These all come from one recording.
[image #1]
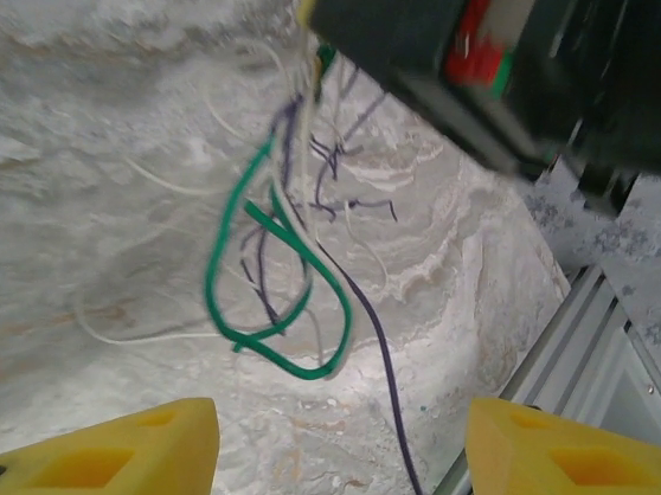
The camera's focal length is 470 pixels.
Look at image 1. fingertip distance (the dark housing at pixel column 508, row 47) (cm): 7
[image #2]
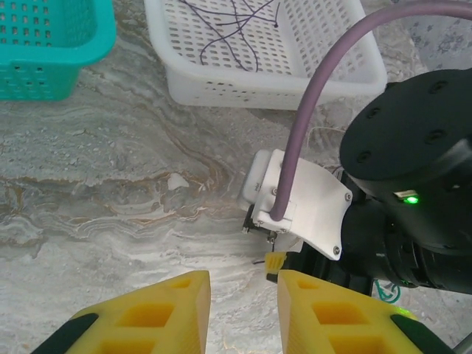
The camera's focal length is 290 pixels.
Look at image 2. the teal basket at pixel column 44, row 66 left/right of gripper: left
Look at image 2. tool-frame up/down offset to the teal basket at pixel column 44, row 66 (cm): 6 up
